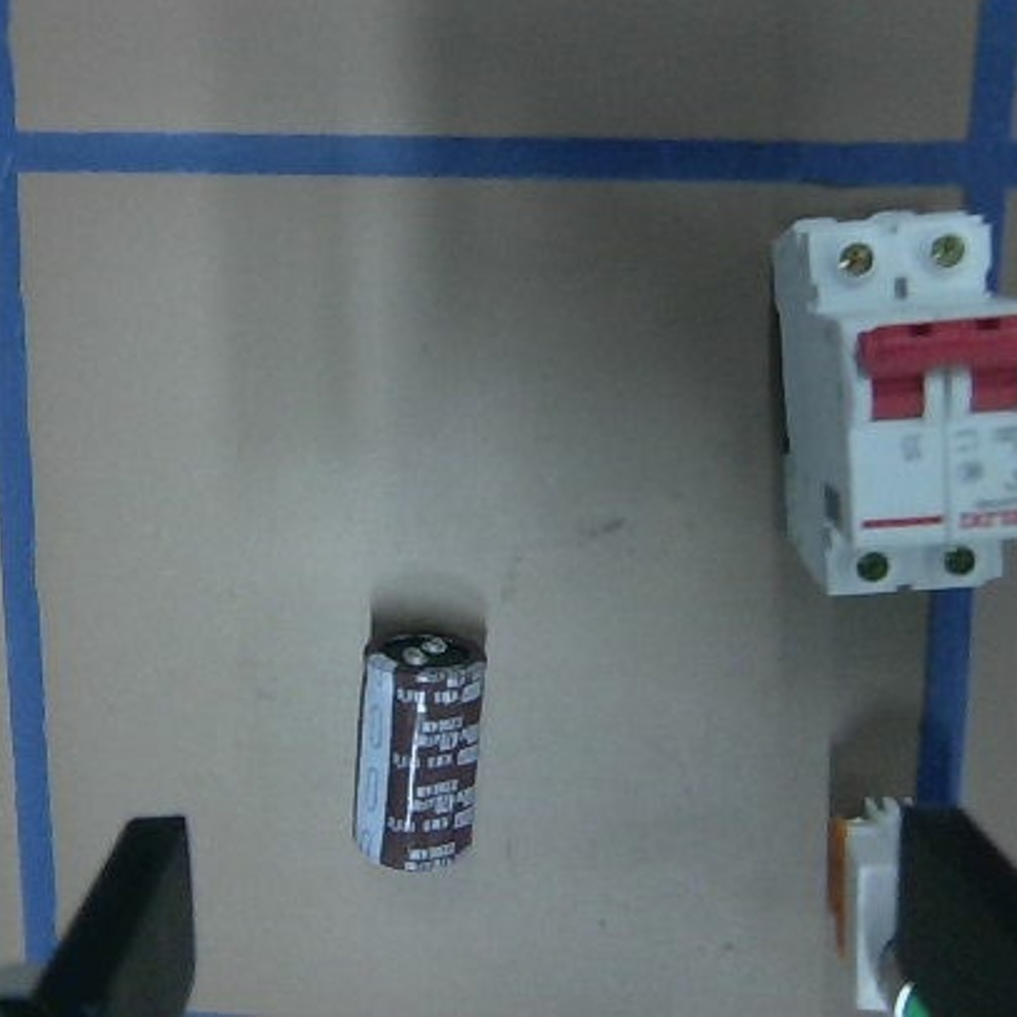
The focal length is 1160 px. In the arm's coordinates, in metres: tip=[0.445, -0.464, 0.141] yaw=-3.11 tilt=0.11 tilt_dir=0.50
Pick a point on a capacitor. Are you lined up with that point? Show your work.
Capacitor: pixel (423, 745)
Where the gripper would land: (545, 565)
Offset right in the image ≈ -0.028 m
Offset up in the image ≈ -0.040 m
Image right, in the arm's axes = (cos(yaw), sin(yaw)) = (cos(-3.11), sin(-3.11)) = (-1.000, -0.032)
Image up, in the arm's axes = (-sin(yaw), cos(yaw)) = (0.032, -1.000)
Move = offset right × image right + offset up × image up = -0.028 × (-1.000, -0.032) + (-0.040) × (0.032, -1.000) = (0.027, 0.041) m
Target = tip + move = (0.445, -0.464) + (0.027, 0.041) = (0.472, -0.423) m
Length of the move = √(0.027² + 0.041²) = 0.049 m
Lined up (within 0.02 m)? 0.049 ≥ 0.02, so no
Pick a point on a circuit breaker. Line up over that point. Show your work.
Circuit breaker: pixel (905, 406)
Where the gripper would land: (545, 565)
Offset right in the image ≈ 0.074 m
Offset up in the image ≈ 0.048 m
Image right, in the arm's axes = (cos(yaw), sin(yaw)) = (cos(-3.11), sin(-3.11)) = (-1.000, -0.032)
Image up, in the arm's axes = (-sin(yaw), cos(yaw)) = (0.032, -1.000)
Move = offset right × image right + offset up × image up = 0.074 × (-1.000, -0.032) + 0.048 × (0.032, -1.000) = (-0.072, -0.050) m
Target = tip + move = (0.445, -0.464) + (-0.072, -0.050) = (0.373, -0.514) m
Length of the move = √((-0.072)² + (-0.050)²) = 0.088 m
Lined up already (within 0.02 m)? 0.088 ≥ 0.02, so no
